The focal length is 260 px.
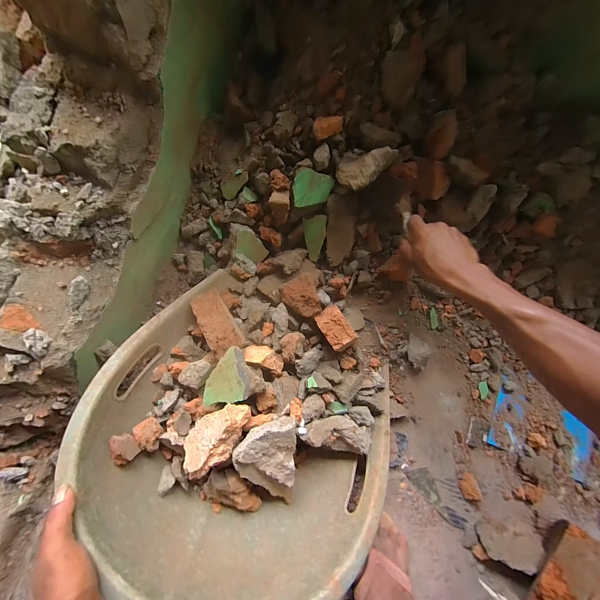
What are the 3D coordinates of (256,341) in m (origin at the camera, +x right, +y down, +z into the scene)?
(-0.072, 0.069, 0.440)

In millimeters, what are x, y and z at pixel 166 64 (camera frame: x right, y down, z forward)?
(-167, -294, 327)

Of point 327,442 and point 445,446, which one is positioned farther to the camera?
point 445,446

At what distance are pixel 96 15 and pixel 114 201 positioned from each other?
0.18 m

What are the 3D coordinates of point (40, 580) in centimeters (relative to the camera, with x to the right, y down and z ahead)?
(-22.5, 24.3, 22.8)

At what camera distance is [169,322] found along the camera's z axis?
16.70 inches

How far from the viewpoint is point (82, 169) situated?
12.75 inches

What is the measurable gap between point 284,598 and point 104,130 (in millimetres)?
594

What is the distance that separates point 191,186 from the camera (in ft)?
1.50

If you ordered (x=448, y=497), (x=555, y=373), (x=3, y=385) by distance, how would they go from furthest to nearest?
(x=448, y=497), (x=3, y=385), (x=555, y=373)

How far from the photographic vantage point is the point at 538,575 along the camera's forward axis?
0.43 meters

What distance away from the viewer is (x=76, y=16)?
26.8 centimetres

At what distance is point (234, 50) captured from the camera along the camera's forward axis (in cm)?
44.7

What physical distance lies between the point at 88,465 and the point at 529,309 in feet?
1.83

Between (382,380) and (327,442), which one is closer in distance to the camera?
(327,442)

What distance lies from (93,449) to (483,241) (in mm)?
717

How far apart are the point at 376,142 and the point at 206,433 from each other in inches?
19.36

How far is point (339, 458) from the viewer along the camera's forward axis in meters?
0.45

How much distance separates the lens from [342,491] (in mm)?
413

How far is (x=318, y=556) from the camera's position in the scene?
35.4cm

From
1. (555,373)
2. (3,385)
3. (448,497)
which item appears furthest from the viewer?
(448,497)

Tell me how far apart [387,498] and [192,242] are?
1.901ft
